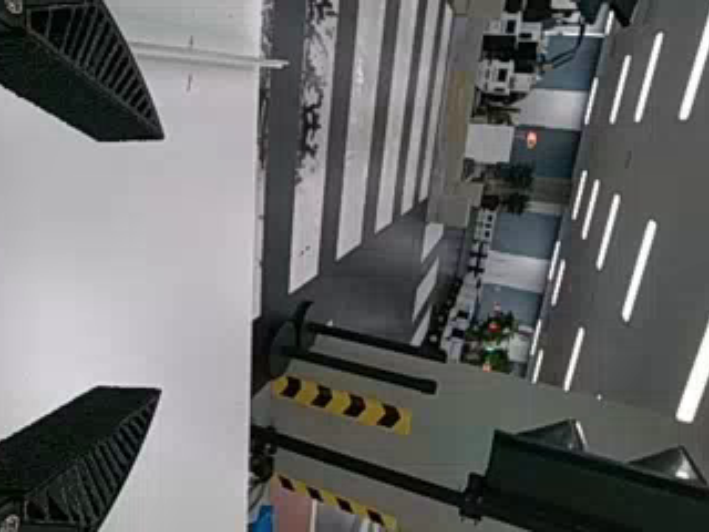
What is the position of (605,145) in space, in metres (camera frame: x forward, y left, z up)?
(9.798, -5.020, 2.426)

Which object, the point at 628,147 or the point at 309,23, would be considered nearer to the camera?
the point at 309,23

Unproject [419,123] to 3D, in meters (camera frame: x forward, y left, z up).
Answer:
(5.095, -0.681, 1.511)

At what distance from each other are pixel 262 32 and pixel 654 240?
529.7cm

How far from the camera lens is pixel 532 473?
163.2 cm

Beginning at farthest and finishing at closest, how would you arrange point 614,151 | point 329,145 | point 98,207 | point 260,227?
point 614,151 > point 329,145 > point 260,227 > point 98,207

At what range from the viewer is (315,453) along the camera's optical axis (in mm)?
1772

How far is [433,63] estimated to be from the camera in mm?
5139

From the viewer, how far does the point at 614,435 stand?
8.427ft

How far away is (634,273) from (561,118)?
9168 millimetres

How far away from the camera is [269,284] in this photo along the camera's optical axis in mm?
2450

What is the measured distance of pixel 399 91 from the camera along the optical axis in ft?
13.437

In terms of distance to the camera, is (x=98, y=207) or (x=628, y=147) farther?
(x=628, y=147)

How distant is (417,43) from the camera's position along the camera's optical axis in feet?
14.320

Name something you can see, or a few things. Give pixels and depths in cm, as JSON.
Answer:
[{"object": "ceiling lights", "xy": [707, 351], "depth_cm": 370.8}]

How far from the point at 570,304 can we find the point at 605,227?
2.180 m

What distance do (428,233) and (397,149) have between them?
9.295 feet

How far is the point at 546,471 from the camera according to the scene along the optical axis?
5.327ft
